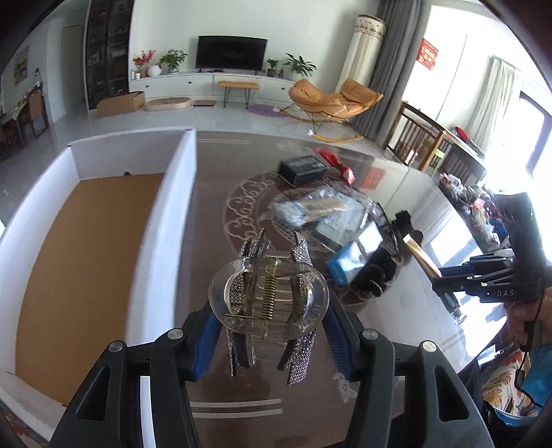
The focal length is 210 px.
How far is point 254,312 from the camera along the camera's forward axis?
9.1cm

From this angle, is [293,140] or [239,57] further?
[239,57]

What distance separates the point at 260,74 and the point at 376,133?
1.71 metres

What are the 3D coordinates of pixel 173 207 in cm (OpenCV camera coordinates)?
(-12.4, -3.9, 24.8)

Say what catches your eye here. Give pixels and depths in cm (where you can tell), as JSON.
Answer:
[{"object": "table", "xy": [214, 172], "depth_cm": 42.7}, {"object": "box", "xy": [179, 192]}, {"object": "clip", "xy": [269, 296], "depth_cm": 9.5}]

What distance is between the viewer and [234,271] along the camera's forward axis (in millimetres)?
98

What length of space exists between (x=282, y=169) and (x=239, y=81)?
2.48 m

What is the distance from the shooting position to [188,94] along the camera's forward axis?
213.9 centimetres

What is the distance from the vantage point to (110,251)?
10.37 inches

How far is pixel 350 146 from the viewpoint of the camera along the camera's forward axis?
203.0cm

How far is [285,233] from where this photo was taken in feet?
1.16

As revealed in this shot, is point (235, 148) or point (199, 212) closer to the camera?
point (199, 212)

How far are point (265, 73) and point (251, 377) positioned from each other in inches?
122.38

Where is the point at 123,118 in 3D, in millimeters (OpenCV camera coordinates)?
(-1770, -1438, 1788)

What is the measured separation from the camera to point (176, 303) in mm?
243

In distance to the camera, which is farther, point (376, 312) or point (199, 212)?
point (199, 212)

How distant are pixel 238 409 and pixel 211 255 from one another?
21.1 centimetres

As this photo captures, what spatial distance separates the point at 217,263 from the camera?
29.3 centimetres
